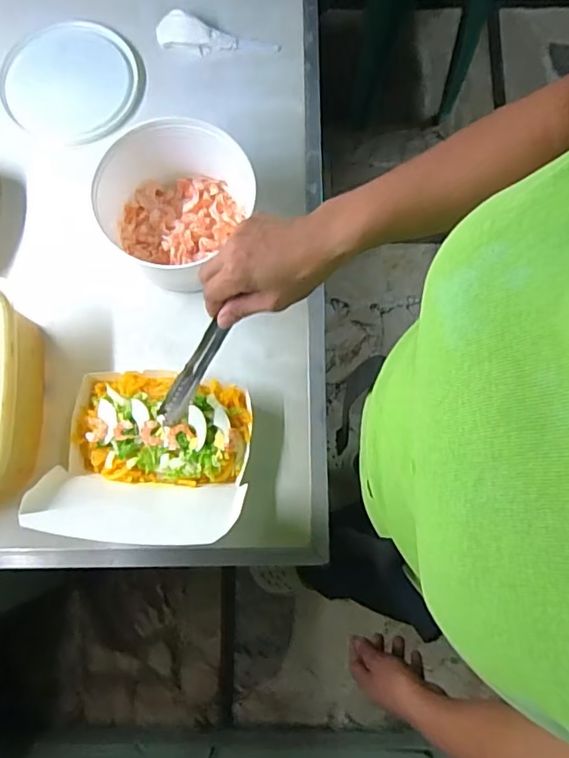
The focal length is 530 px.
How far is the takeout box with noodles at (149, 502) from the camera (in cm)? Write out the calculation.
Endpoints: (23, 496), (245, 495)
Real size ≈ 20.8 cm
Apparent size = √((245 − 23)² + (496 − 495)²) = 222 px
Distance from the camera = focal length × real size / apparent size = 530 × 20.8 / 222 = 49.7 cm
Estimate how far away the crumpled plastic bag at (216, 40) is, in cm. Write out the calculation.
Endpoints: (157, 25), (278, 51)
Real size ≈ 15.3 cm
Apparent size = √((278 − 157)² + (51 − 25)²) = 124 px
Distance from the camera = focal length × real size / apparent size = 530 × 15.3 / 124 = 65.4 cm
